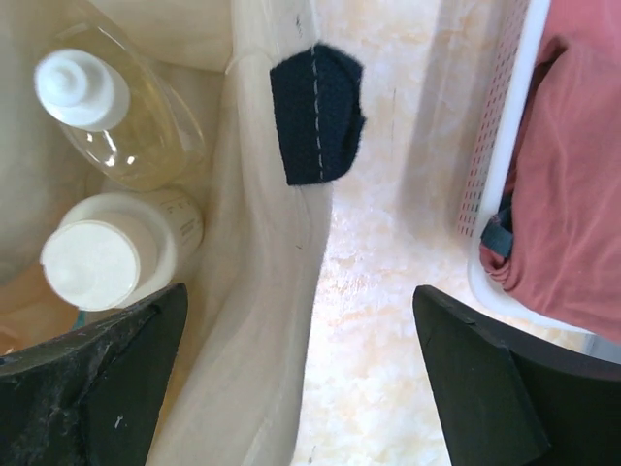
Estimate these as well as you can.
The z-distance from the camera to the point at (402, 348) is 15.4 inches.
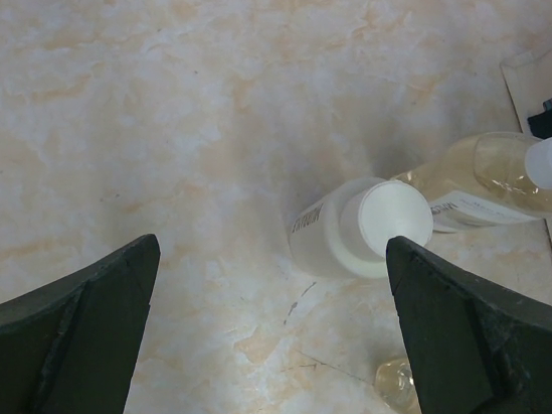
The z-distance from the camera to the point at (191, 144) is 14.8 inches.
